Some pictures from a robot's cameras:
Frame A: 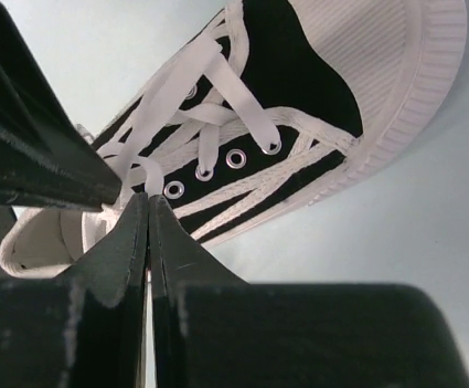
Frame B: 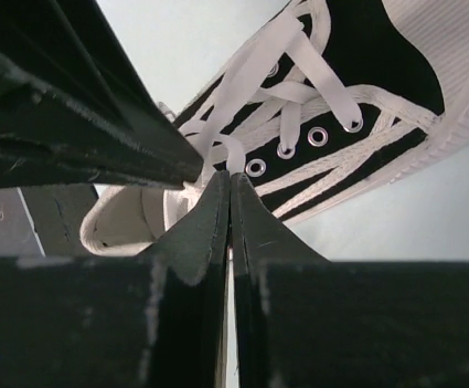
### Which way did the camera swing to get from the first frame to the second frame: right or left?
left

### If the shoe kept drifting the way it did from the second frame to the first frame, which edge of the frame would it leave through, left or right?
left

